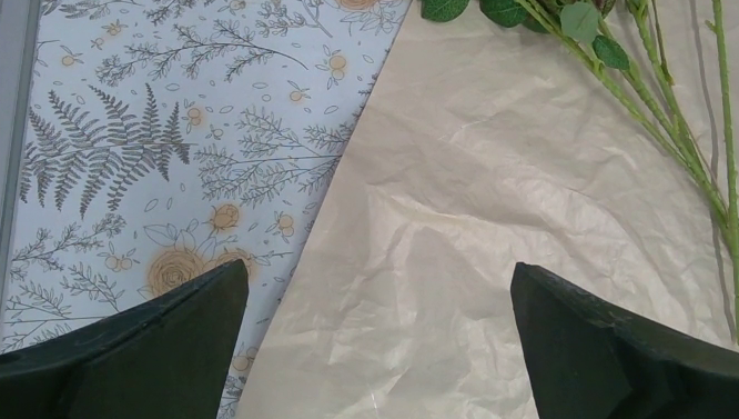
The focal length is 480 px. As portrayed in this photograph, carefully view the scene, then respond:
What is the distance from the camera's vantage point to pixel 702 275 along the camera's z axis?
0.35m

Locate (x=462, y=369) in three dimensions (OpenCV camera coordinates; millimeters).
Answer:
(64, 110, 324)

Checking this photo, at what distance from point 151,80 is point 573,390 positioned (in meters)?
0.37

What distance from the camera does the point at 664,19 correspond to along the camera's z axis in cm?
38.3

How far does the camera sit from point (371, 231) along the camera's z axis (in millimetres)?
352

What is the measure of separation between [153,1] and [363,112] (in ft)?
0.62

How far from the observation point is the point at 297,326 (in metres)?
0.34

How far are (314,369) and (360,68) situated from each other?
0.746ft

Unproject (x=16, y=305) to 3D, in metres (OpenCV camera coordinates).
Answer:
(-0.252, 0.068, 0.344)

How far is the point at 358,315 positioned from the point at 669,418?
0.931 ft

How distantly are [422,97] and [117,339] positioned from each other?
0.32 m

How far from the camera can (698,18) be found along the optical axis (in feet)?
1.26

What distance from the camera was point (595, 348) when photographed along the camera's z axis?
9.0 centimetres

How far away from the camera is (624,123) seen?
14.59 inches

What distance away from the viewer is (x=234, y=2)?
0.38m

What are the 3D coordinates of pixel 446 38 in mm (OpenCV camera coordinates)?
(62, -136, 378)

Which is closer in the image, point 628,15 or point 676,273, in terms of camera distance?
point 676,273

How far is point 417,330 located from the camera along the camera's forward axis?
0.33 metres

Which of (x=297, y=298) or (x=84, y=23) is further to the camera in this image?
(x=84, y=23)

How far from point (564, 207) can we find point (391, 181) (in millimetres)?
133
